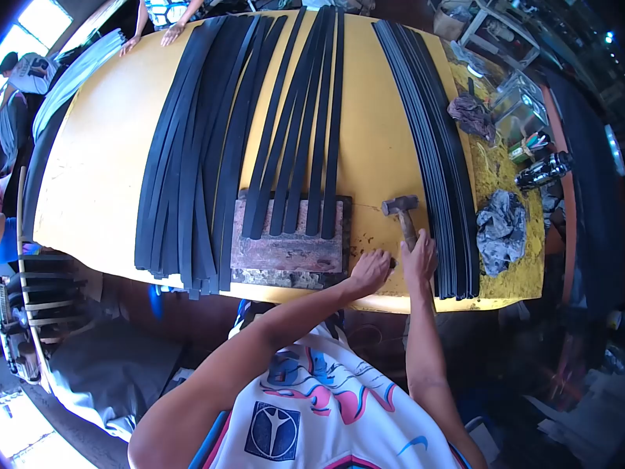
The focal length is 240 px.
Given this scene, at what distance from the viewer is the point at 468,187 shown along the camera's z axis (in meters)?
0.635

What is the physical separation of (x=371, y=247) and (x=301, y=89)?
0.535m

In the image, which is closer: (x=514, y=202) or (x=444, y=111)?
(x=514, y=202)

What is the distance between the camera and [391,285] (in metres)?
0.599

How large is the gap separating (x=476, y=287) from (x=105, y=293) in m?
2.189

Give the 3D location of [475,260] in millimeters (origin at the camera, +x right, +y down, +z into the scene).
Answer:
(486, 69, 592)

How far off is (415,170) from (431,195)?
8.5 cm

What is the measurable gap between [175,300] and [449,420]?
1.570 m

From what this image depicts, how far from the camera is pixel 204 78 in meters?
0.637

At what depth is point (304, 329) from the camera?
1.355 ft

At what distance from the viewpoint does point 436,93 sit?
660mm

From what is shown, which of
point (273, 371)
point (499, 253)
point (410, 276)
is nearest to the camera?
point (273, 371)

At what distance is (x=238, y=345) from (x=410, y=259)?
420 mm

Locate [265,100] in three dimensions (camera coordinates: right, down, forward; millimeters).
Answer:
(-147, -425, 667)

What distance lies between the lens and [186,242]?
0.585 metres

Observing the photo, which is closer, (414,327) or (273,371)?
(273,371)

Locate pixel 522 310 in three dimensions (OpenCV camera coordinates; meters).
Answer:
(1.506, 0.507, 1.148)

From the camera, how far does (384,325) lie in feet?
4.470

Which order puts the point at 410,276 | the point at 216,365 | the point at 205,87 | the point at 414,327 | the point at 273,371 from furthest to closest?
the point at 205,87, the point at 410,276, the point at 414,327, the point at 273,371, the point at 216,365

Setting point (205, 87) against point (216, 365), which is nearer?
point (216, 365)

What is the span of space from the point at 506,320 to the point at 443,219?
4.456 feet

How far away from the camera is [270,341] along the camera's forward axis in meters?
0.344

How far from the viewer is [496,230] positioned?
0.571m
